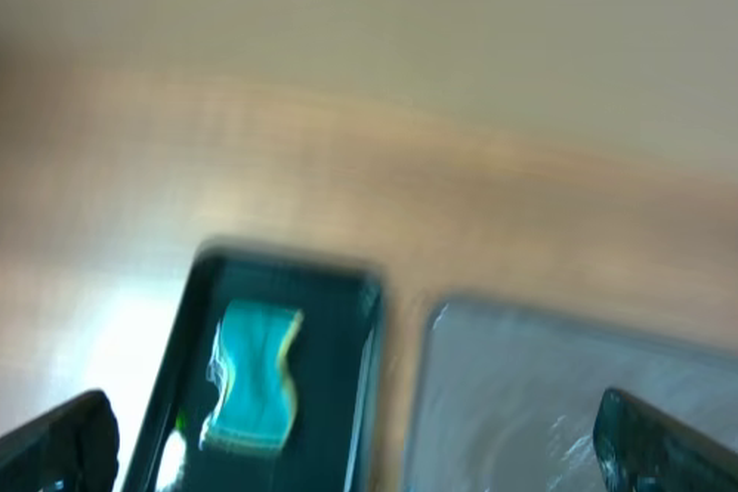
[request] gripper has to go left to reach the sponge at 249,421?
[reply] yes
[request] Compute the lateral displacement of the tray at 315,477 from the center of the fingertips. (Unit: inches)
[reply] left: 1.4 in
[request] Compute the distance along the gripper's forward axis from the finger tips to the tray at 315,477. (Unit: inches)
[reply] 8.3 in
[request] In the approach direction, what's the distance between the fingertips and the sponge? (Unit: inches)
[reply] 9.1 in
